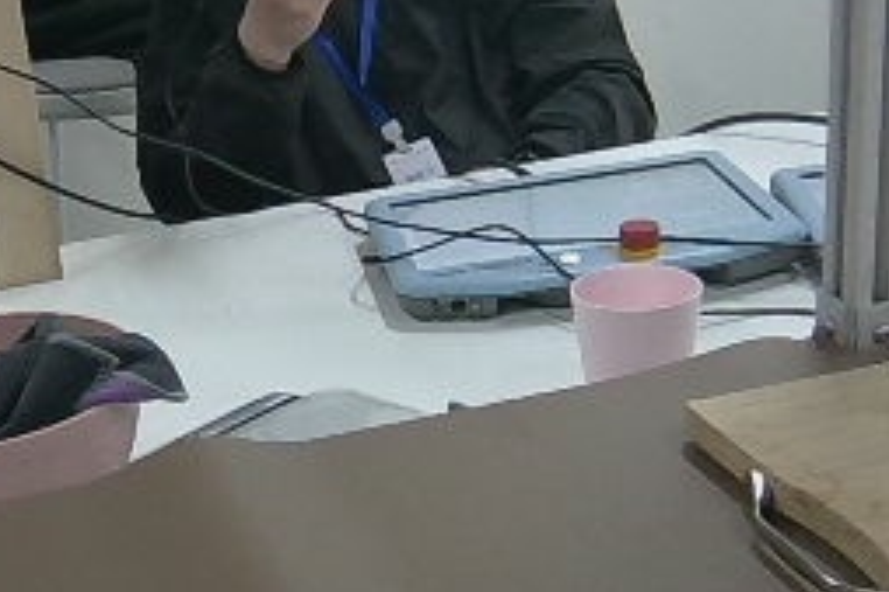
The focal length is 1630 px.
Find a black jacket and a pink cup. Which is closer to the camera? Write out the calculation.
Black jacket: pixel (498, 61), depth ≈ 174.2 cm
Pink cup: pixel (638, 306), depth ≈ 98.3 cm
Depths: 98.3 < 174.2
Closer to the camera: pink cup
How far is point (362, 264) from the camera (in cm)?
129.7
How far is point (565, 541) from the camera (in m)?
0.656
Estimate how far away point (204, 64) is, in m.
1.655
